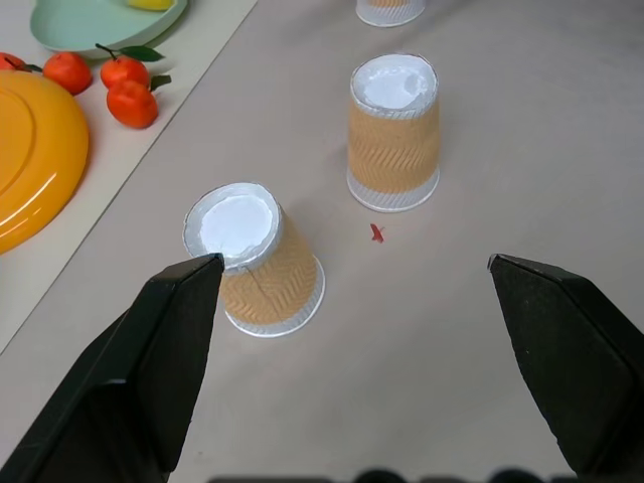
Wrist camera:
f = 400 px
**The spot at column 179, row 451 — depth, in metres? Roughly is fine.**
0.07

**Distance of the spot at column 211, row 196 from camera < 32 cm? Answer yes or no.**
Yes.

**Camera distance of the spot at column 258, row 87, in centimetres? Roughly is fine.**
37

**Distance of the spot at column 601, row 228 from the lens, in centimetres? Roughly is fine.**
25

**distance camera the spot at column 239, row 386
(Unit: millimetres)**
244

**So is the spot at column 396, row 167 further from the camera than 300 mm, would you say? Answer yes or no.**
No.

